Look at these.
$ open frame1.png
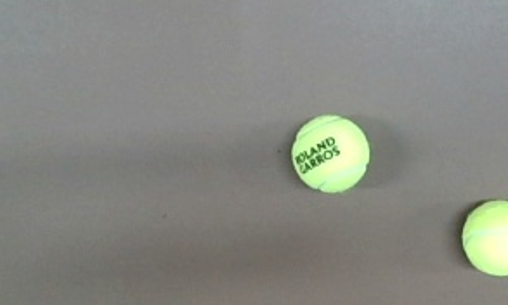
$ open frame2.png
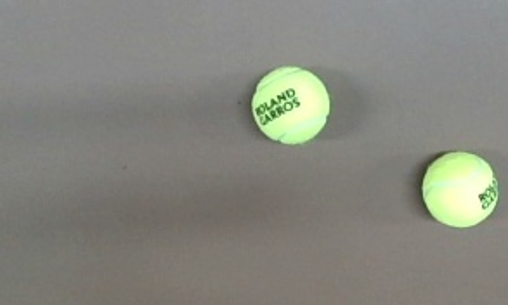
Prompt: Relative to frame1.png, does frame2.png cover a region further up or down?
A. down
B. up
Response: A.

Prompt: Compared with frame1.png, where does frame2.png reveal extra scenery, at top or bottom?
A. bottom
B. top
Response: A.

